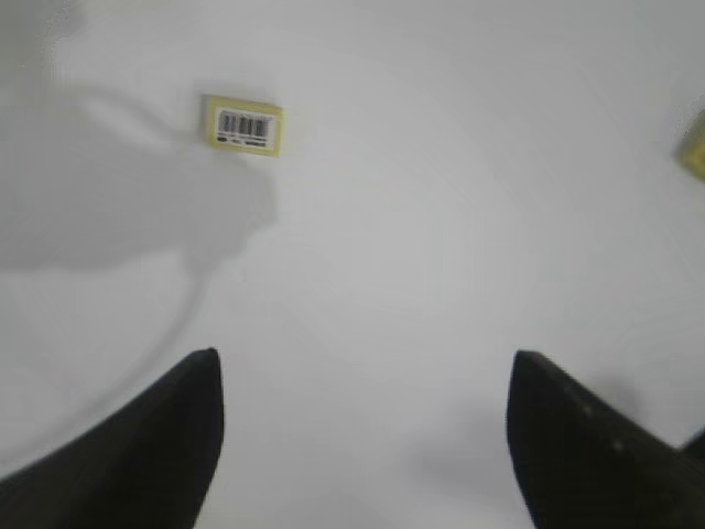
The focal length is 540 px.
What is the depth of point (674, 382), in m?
0.298
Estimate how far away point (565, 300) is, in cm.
28.1
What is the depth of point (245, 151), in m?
0.239
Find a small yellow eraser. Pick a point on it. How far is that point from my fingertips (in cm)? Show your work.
Where the fingertips would meet: pixel (365, 404), depth ≈ 12.0 cm
Small yellow eraser: pixel (238, 126), depth ≈ 23.7 cm
Ahead = object depth - fingertip depth = 23.7 - 12.0 = 11.7 cm
Right of the fingertips ≈ -5.3 cm
Down from the fingertips ≈ -8.7 cm
Straight-line distance = √(ahead² + right² + down²) = √(11.7² + (-5.3)² + (-8.7)²) = 15.5 cm
